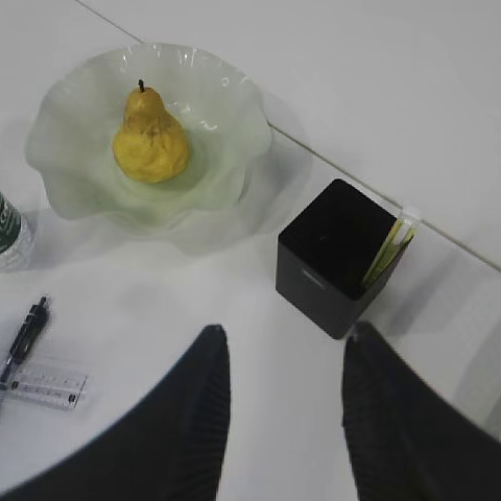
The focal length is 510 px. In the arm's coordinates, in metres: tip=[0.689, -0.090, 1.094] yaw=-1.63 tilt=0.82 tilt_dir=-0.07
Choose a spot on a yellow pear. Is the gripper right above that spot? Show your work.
Yellow pear: at (151, 150)
Spot straight below the gripper: (273, 413)
Offset right in the image ~ -0.107 m
Offset up in the image ~ 0.223 m
Image right, in the arm's axes = (cos(yaw), sin(yaw)) = (cos(-1.63), sin(-1.63)) = (-0.059, -0.998)
Image up, in the arm's axes = (-sin(yaw), cos(yaw)) = (0.998, -0.059)
Move = offset right * image right + offset up * image up = -0.107 * (-0.059, -0.998) + 0.223 * (0.998, -0.059) = (0.229, 0.094) m
Target = tip + move = (0.689, -0.090) + (0.229, 0.094) = (0.918, 0.004) m
Distance to move = sqrt(0.229**2 + 0.094**2) = 0.248 m
Lined up (within 0.02 m)? 0.248 >= 0.02, so no
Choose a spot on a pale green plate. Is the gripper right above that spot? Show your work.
Pale green plate: at (214, 99)
Spot straight below the gripper: (273, 413)
Offset right in the image ~ -0.058 m
Offset up in the image ~ 0.308 m
Image right, in the arm's axes = (cos(yaw), sin(yaw)) = (cos(-1.63), sin(-1.63)) = (-0.059, -0.998)
Image up, in the arm's axes = (-sin(yaw), cos(yaw)) = (0.998, -0.059)
Move = offset right * image right + offset up * image up = -0.058 * (-0.059, -0.998) + 0.308 * (0.998, -0.059) = (0.311, 0.040) m
Target = tip + move = (0.689, -0.090) + (0.311, 0.040) = (1.000, -0.050) m
Distance to move = sqrt(0.311**2 + 0.040**2) = 0.314 m
Lined up (within 0.02 m)? 0.314 >= 0.02, so no
